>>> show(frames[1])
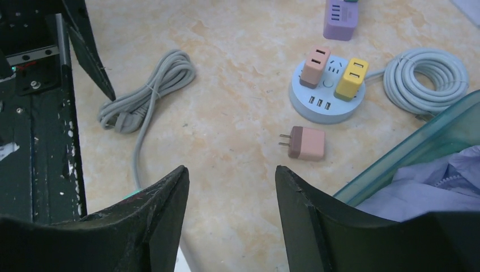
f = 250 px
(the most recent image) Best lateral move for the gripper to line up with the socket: right.
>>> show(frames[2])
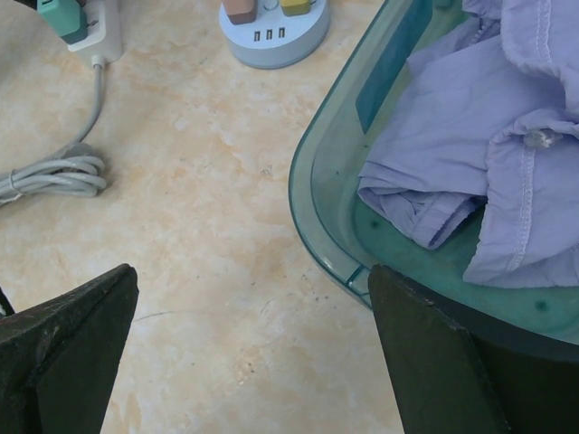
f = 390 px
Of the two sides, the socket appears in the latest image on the left.
